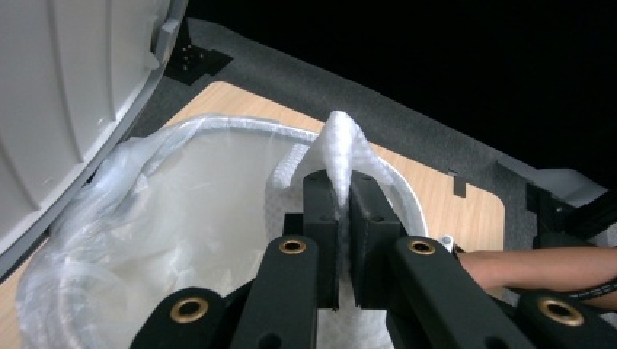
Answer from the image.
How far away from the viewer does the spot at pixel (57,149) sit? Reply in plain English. The spot at pixel (57,149) sits about 14.7 cm away.
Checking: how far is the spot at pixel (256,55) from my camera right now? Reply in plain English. It's about 177.3 cm away.
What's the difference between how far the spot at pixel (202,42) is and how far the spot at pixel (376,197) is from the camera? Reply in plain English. By about 169.1 cm.
